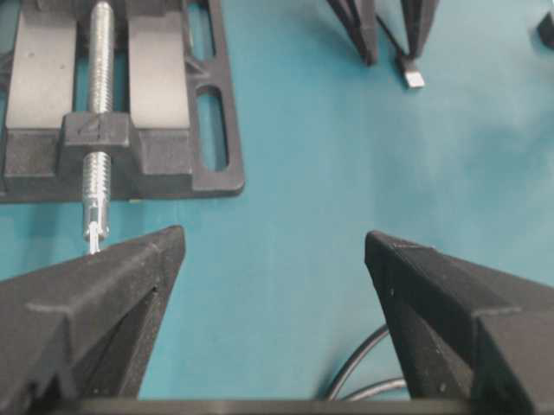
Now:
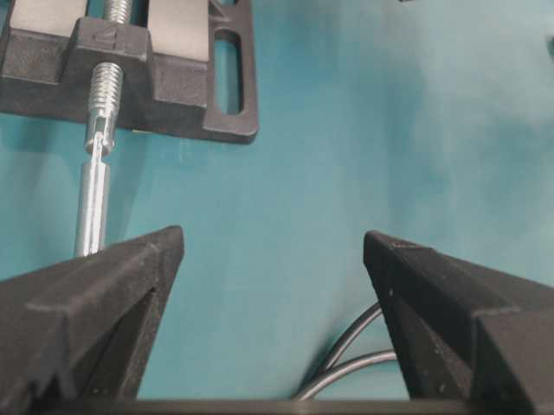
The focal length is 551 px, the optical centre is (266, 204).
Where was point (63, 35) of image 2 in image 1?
[55, 126]
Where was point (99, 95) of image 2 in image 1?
[91, 185]
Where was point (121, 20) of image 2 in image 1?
[104, 107]
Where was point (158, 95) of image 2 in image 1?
[146, 169]
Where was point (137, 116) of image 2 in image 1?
[130, 189]
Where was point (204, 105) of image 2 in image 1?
[190, 171]
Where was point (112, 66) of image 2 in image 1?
[100, 154]
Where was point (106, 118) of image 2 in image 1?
[98, 208]
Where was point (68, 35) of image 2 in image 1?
[59, 127]
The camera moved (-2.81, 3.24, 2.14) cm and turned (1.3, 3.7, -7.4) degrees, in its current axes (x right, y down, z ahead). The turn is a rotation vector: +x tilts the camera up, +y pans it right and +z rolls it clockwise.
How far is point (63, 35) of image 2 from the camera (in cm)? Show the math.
Match in image 1: (55, 126)
Lens distortion: small
Corrected for the turn = (55, 126) rotated by (-1.3, -3.7, 7.4) degrees = (25, 107)
Disparity in y = 107 - 35 = 72 px
Pixels from centre = 107 - 204 = -97 px
Depth = (focal length × move down - pixels from centre × move ahead) / disparity = (551 × 3.24 - (-97) × 2.14) / 72 = (1785.24 - (-207.58)) / 72 = 1992.82 / 72 = 27.7 cm
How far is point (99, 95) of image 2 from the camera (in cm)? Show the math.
Match in image 1: (91, 185)
Lens distortion: small
Corrected for the turn = (91, 185) rotated by (-1.3, -3.7, 7.4) degrees = (54, 172)
Disparity in y = 172 - 95 = 77 px
Pixels from centre = 172 - 204 = -32 px
Depth = (focal length × move down - pixels from centre × move ahead) / disparity = (551 × 3.24 - (-32) × 2.14) / 77 = (1785.24 - (-68.48)) / 77 = 1853.72 / 77 = 24.1 cm
